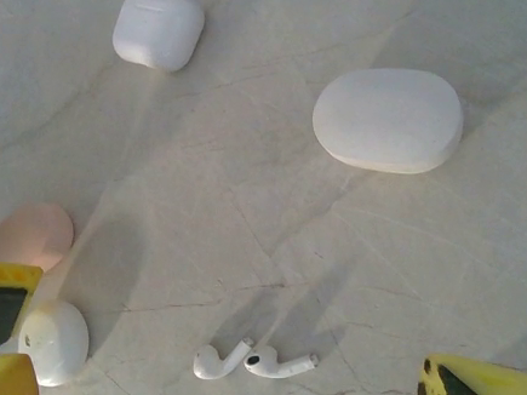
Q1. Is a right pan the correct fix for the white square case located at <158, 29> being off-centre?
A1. no

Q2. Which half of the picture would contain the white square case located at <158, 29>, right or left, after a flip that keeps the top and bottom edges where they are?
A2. right

